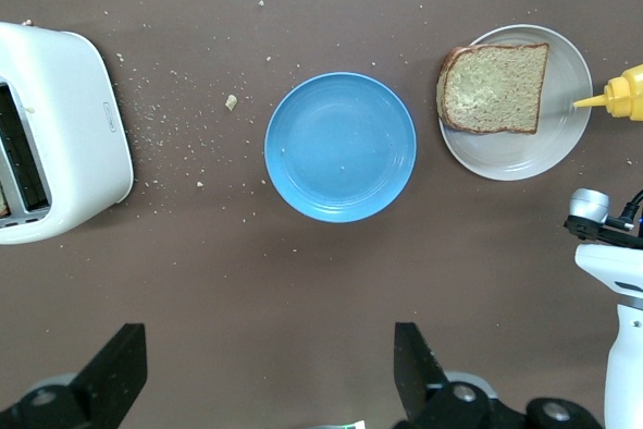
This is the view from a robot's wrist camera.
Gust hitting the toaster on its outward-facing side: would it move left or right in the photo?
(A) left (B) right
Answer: B
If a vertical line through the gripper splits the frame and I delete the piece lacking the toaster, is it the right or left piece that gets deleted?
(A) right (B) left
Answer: A
